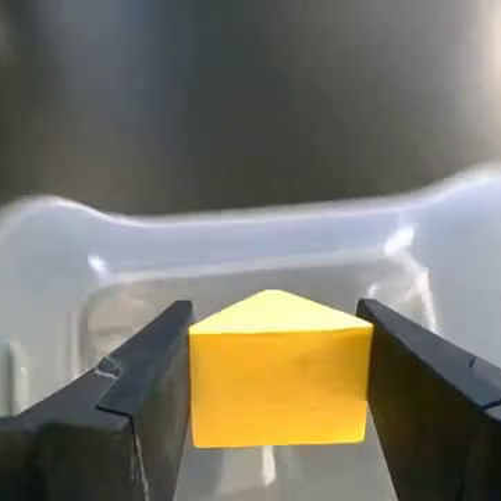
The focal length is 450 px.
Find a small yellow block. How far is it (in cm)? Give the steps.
Location: (279, 348)
Opposite edges: (191, 370), (368, 366)
Size in pixels = √((368 - 191)² + (370 - 366)²) = 177 px
Actual size ≈ 3.5 cm
Depth = focal length · actual size / size in pixels = 450 · 3.5 / 177 = 8.9 cm
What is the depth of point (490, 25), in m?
0.33
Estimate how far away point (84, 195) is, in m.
0.24
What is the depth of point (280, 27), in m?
0.30
